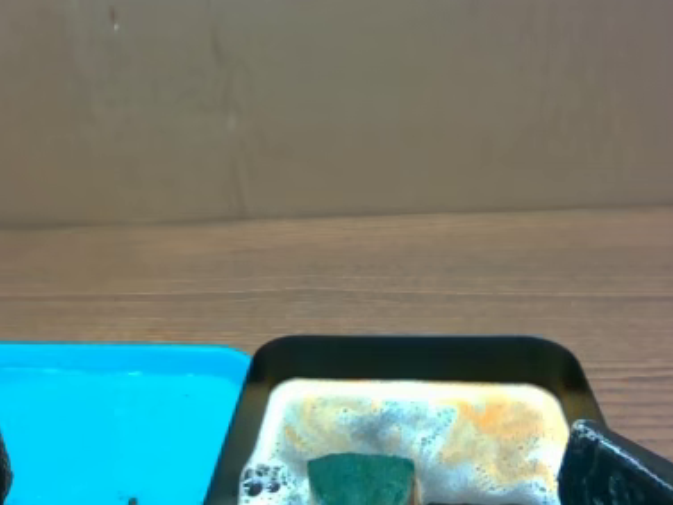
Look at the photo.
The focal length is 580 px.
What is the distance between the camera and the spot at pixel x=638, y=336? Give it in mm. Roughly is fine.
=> 423 mm
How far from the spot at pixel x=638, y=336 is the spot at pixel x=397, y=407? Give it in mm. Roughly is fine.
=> 187 mm
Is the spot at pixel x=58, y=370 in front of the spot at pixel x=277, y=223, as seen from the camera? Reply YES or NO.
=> YES
